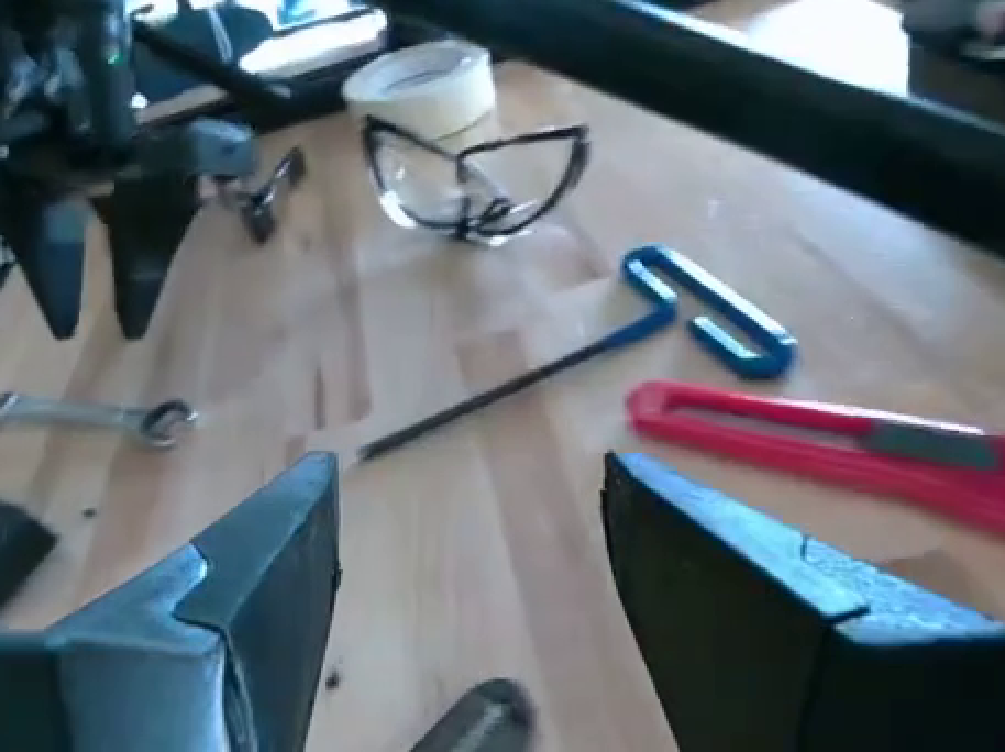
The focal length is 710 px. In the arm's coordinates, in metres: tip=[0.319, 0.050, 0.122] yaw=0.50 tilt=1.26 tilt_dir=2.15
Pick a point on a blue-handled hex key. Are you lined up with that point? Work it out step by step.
Blue-handled hex key: pixel (652, 258)
Going straight down, the gripper lands: below the image
Gap right in the image ≈ 0.081 m
Gap up in the image ≈ 0.235 m
Image right, in the arm's axes = (cos(yaw), sin(yaw)) = (cos(0.50), sin(0.50)) = (0.878, 0.479)
Image up, in the arm's axes = (-sin(yaw), cos(yaw)) = (-0.479, 0.878)
Move = gap right × image right + gap up × image up = 0.081 × (0.878, 0.479) + 0.235 × (-0.479, 0.878) = (-0.041, 0.245) m
Goal = tip + move = (0.319, 0.050) + (-0.041, 0.245) = (0.278, 0.295) m
Distance to move = √((-0.041)² + 0.245²) = 0.248 m
Lined up (within 0.02 m)? 0.248 ≥ 0.02, so no
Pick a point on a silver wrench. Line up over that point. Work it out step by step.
Silver wrench: pixel (148, 423)
Going straight down, the gripper lands: below the image
Gap right in the image ≈ -0.182 m
Gap up in the image ≈ 0.190 m
Image right, in the arm's axes = (cos(yaw), sin(yaw)) = (cos(0.50), sin(0.50)) = (0.878, 0.479)
Image up, in the arm's axes = (-sin(yaw), cos(yaw)) = (-0.479, 0.878)
Move = gap right × image right + gap up × image up = -0.182 × (0.878, 0.479) + 0.190 × (-0.479, 0.878) = (-0.251, 0.080) m
Goal = tip + move = (0.319, 0.050) + (-0.251, 0.080) = (0.068, 0.130) m
Distance to move = √((-0.251)² + 0.080²) = 0.263 m
Lined up already (within 0.02 m)? 0.263 ≥ 0.02, so no
